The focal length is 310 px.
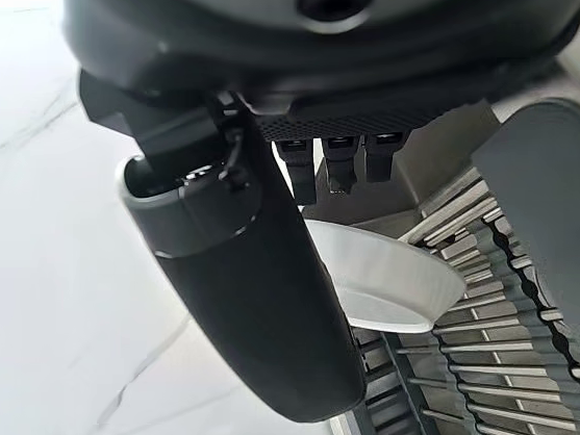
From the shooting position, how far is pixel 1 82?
1.958 ft

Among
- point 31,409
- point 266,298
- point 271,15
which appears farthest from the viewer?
point 31,409

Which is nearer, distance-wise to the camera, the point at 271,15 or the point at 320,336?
the point at 271,15

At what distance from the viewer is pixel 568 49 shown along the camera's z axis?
0.09 m

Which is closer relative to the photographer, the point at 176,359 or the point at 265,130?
the point at 265,130

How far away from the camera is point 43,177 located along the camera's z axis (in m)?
0.54

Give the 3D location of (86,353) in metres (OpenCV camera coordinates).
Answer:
(-0.287, 0.192, 0.452)

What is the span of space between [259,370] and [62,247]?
1.806 ft

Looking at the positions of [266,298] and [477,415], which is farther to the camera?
[477,415]

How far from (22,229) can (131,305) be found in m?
0.22

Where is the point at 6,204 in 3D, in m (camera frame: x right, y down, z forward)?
(-0.455, -0.021, 0.514)

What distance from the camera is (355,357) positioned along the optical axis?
0.290ft

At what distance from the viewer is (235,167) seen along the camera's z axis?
0.190 ft

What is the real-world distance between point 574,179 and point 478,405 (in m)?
0.25

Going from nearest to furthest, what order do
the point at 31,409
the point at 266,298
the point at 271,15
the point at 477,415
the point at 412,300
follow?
the point at 271,15, the point at 266,298, the point at 412,300, the point at 477,415, the point at 31,409

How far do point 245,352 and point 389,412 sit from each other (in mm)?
323

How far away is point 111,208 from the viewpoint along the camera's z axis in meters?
0.54

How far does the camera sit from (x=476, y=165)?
0.15 metres

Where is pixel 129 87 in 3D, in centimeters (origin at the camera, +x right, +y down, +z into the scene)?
(-2.6, -2.1, 5.2)

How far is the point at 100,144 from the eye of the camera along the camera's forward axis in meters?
0.58

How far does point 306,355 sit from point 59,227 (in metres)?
0.58

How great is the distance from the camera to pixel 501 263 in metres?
0.19

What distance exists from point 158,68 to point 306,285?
0.164 ft
